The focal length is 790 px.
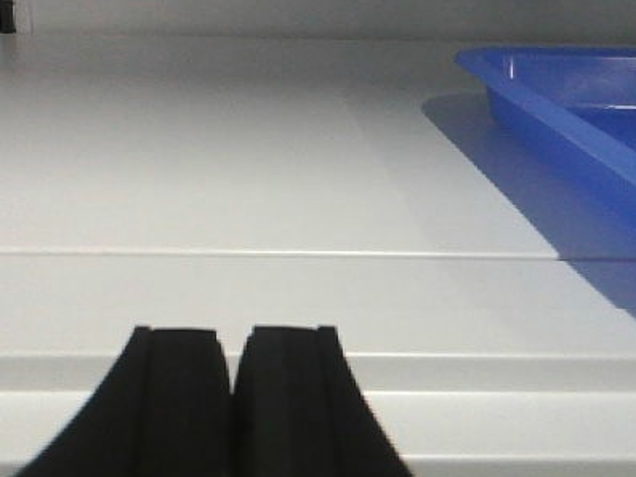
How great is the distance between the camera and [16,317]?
7.77 inches

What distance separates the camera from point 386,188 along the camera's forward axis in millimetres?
300

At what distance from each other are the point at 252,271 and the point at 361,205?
65 millimetres

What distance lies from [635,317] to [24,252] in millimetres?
171

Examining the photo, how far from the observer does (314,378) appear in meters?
0.099

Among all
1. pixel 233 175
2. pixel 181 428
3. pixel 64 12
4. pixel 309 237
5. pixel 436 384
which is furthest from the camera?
pixel 64 12

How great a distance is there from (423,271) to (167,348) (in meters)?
0.143

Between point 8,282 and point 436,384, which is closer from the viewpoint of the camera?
point 436,384

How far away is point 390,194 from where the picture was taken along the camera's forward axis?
29.3cm

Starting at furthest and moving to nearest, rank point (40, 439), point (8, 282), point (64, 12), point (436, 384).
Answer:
1. point (64, 12)
2. point (8, 282)
3. point (436, 384)
4. point (40, 439)

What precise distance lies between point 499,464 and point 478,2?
0.473 meters

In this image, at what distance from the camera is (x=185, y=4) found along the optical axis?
55.2cm

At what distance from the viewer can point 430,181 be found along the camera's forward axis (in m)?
0.307

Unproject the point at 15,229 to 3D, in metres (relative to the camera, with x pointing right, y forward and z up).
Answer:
(-0.096, 0.244, 0.003)

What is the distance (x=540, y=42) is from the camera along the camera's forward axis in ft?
1.978

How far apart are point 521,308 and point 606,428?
1.81 inches

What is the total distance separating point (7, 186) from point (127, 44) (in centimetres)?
26.7

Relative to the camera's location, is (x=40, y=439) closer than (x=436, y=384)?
Yes

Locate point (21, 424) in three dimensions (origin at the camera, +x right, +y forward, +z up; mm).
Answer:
(-62, 165, -39)

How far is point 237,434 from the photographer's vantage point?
0.092 meters

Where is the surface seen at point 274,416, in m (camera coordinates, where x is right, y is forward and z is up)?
(-0.005, 0.091, -0.020)

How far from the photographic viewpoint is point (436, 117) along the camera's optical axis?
15.29 inches

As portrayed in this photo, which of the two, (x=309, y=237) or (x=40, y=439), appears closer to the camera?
(x=40, y=439)
